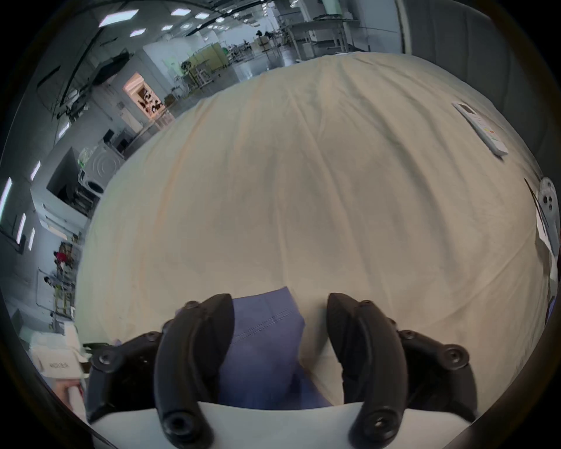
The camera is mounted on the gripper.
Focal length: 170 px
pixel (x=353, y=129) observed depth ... 18 centimeters.
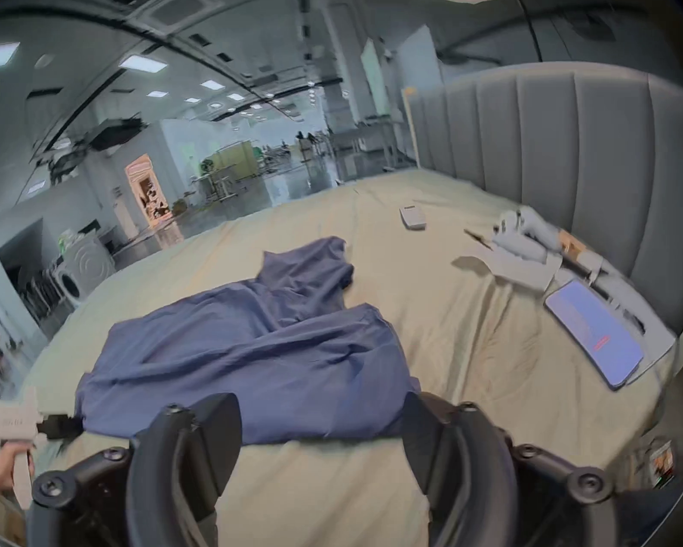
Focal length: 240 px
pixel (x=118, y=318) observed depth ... 52 centimeters.
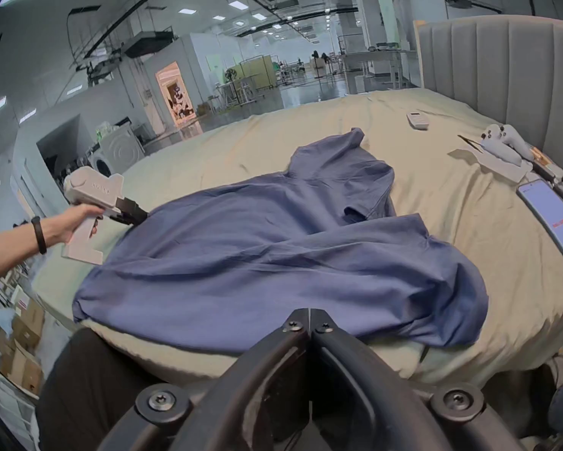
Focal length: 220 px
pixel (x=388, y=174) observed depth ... 32 centimeters.
